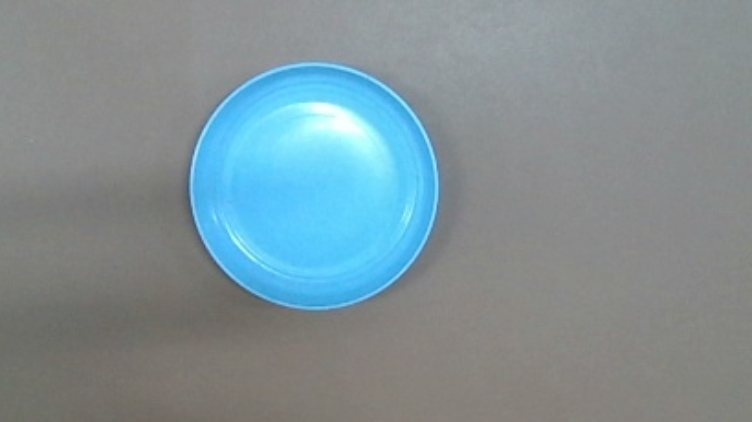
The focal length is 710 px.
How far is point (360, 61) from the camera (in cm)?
56.7
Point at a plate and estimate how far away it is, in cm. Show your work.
Pixel: (314, 186)
Edges: (226, 98), (402, 275)
Apparent size = sqrt((402 - 226)**2 + (275 - 98)**2) = 250 px
Real size ~ 19.9 cm
Distance from the camera = focal length * real size / apparent size = 710 * 19.9 / 250 = 56.5 cm
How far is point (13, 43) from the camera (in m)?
0.564
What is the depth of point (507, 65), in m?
0.568
